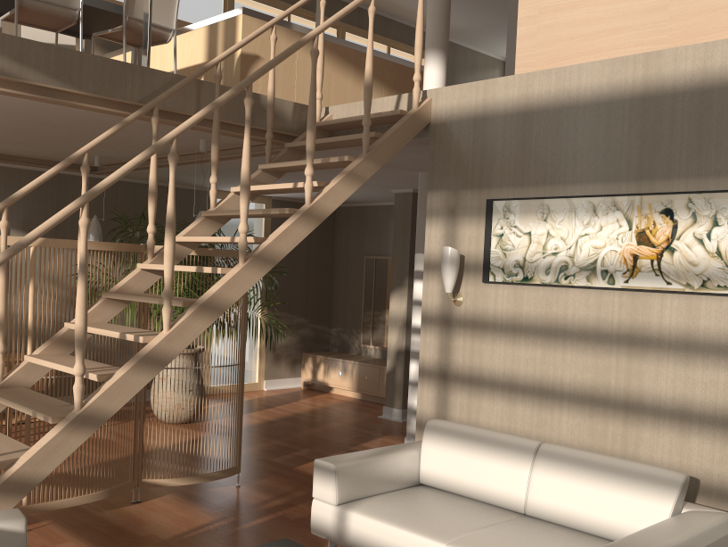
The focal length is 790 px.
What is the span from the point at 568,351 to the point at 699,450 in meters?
0.83

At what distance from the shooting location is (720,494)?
11.9 feet

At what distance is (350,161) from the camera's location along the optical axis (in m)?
4.65

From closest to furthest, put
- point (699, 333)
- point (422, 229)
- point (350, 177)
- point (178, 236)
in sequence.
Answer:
point (699, 333) → point (350, 177) → point (178, 236) → point (422, 229)

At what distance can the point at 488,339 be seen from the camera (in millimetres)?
4610

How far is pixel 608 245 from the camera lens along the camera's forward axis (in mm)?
4073

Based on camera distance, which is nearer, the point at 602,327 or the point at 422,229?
the point at 602,327

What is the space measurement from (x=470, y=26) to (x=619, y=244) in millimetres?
8124

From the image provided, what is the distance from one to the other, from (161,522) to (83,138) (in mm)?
3186

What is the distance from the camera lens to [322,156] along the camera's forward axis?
6.09m

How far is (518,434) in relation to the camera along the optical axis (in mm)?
4442

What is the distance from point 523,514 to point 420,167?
3.32 metres

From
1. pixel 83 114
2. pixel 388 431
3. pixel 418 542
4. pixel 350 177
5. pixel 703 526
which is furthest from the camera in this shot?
pixel 388 431

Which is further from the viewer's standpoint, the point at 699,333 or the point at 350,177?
the point at 350,177

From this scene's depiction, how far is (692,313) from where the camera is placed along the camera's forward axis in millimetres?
3758

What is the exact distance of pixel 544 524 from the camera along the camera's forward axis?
3.66m

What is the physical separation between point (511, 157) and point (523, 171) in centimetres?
12

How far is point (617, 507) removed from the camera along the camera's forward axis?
3.47m

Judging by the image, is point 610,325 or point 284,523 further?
point 284,523

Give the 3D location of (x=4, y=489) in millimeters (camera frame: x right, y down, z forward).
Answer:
(-1474, 885, 3233)

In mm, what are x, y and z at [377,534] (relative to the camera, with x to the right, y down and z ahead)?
(63, 1222, 3662)

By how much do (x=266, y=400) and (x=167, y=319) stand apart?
5.48 m

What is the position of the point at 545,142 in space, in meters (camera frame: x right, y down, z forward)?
(1.00, -0.72, 4.38)
